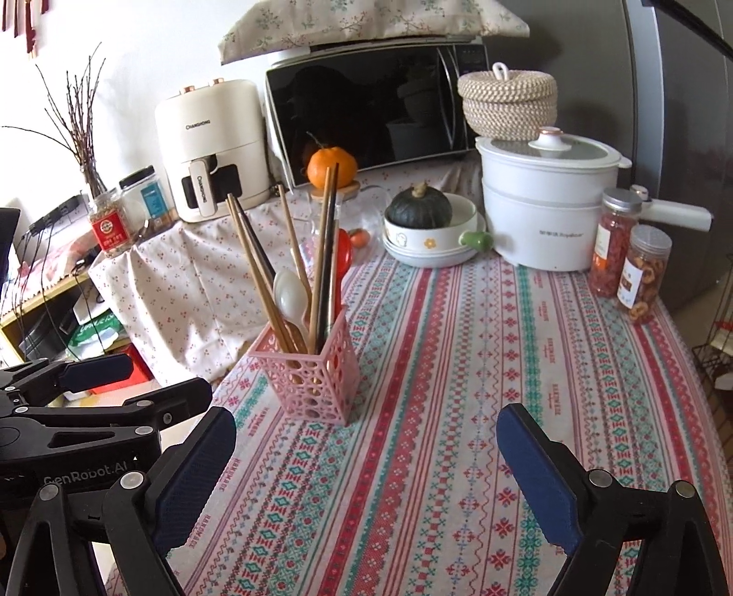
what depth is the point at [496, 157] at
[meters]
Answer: Roughly 0.413 m
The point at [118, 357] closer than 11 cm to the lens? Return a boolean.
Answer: False
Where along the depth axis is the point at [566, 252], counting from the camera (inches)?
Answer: Roughly 16.7 in
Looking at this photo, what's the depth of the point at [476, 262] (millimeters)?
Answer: Roughly 526 mm
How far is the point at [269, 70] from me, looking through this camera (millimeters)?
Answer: Roughly 482 mm
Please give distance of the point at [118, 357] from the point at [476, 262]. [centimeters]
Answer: Roughly 49.8 cm
